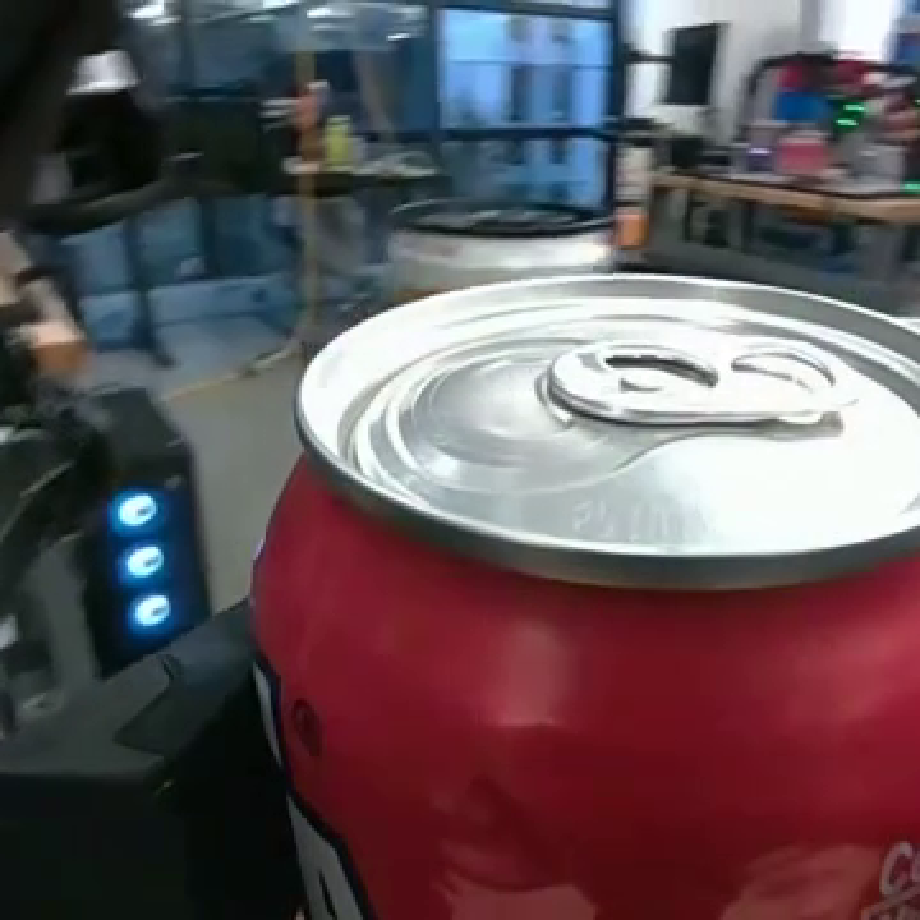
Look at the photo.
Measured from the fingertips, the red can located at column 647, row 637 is 5.3 cm away.
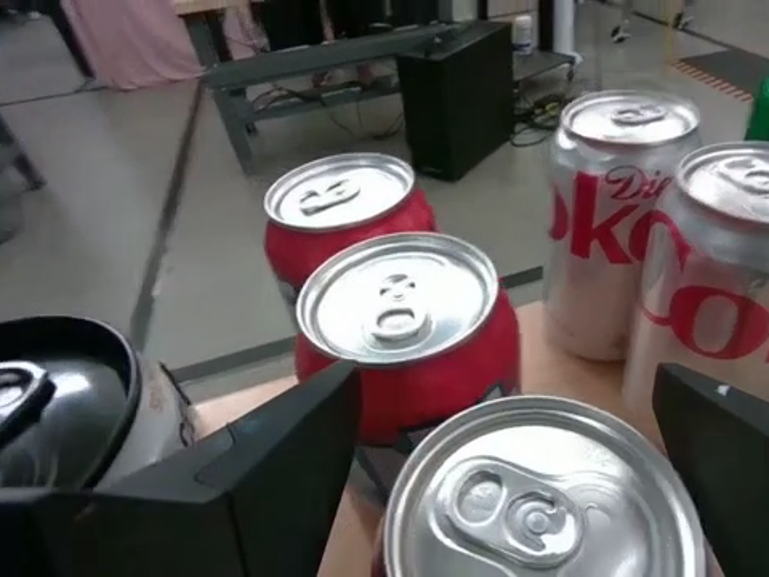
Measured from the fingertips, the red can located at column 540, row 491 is 2.4 cm away.
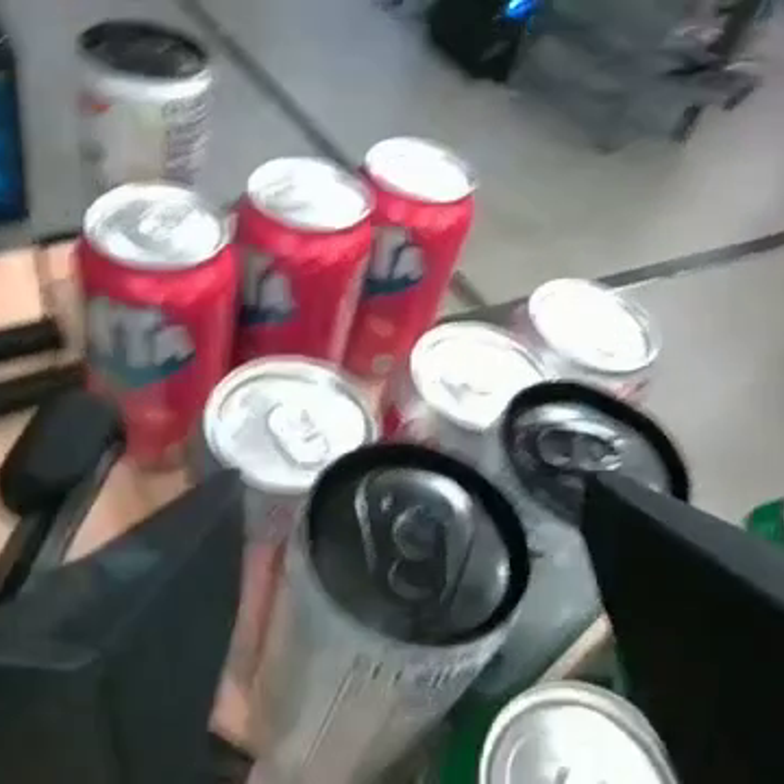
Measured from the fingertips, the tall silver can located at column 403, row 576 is 5.0 cm away.
